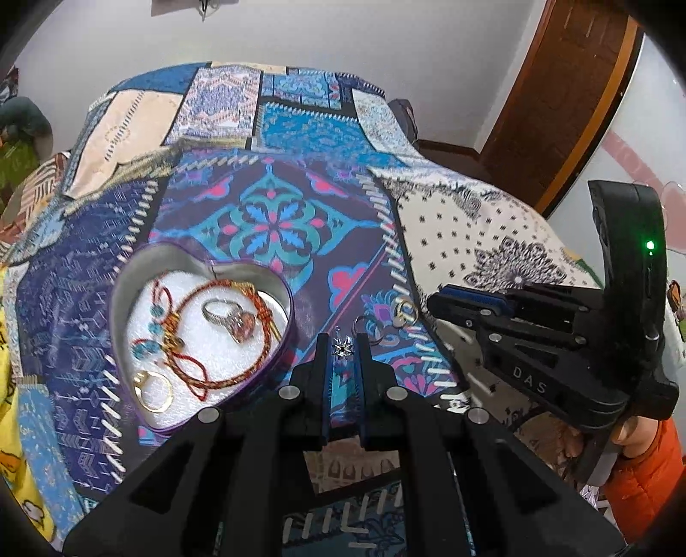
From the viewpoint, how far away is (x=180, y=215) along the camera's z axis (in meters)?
0.165

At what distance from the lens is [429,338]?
0.178 metres

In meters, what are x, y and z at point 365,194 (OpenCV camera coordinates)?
(0.019, -0.072, 0.225)

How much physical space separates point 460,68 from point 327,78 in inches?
52.31

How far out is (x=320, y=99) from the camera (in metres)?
0.511

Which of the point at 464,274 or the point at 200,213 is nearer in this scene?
the point at 200,213

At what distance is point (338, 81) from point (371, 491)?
0.758 m

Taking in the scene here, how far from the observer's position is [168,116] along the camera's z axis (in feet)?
1.173

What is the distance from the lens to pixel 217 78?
435mm

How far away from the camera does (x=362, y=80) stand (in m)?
0.590

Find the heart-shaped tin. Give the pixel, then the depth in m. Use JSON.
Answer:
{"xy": [128, 274], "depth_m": 0.108}

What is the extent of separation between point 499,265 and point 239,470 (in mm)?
261

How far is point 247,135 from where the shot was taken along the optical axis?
0.390 m

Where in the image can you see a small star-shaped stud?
[343, 348]

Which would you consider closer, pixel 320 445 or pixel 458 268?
pixel 320 445

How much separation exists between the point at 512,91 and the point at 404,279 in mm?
2137

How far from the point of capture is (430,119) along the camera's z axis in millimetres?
1527

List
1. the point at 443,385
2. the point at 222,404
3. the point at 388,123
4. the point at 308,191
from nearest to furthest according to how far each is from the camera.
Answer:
1. the point at 222,404
2. the point at 443,385
3. the point at 308,191
4. the point at 388,123

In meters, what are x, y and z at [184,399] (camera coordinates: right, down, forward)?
(-0.069, 0.054, 0.090)
